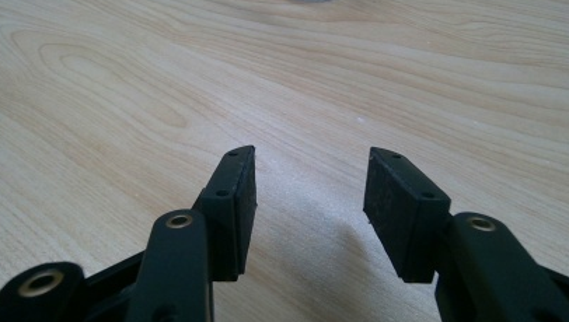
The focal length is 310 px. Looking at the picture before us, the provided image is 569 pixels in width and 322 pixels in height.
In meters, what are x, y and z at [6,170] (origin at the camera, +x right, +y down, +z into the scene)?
(-0.127, 0.004, 0.140)

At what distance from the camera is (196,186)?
0.431ft

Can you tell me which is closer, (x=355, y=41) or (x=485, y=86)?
(x=485, y=86)

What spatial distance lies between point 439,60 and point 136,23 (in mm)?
192

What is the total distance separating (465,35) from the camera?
183 millimetres

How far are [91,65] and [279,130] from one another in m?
0.124

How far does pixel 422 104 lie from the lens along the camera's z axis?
0.504 ft

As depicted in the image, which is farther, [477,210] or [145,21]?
[145,21]

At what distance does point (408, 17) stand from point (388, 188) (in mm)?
159

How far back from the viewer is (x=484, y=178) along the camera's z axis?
0.423 feet

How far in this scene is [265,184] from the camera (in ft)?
0.430

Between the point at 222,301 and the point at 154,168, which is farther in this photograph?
the point at 154,168

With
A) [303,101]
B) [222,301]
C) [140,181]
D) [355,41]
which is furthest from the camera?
[355,41]

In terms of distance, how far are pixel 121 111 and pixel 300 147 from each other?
9.5 cm

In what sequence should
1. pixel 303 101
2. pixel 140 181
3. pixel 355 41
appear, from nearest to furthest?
pixel 140 181, pixel 303 101, pixel 355 41

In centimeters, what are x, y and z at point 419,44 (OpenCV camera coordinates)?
(8.1, -7.0, 18.0)

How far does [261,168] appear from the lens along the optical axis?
0.135 metres

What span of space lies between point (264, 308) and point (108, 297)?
0.180 feet

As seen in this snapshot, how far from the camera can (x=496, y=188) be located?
0.414 feet

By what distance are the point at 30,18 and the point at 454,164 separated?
280 mm

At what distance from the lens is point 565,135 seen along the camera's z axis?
140 mm

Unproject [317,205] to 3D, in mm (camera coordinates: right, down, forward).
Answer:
(14, 18, 125)

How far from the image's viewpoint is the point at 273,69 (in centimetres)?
17.1
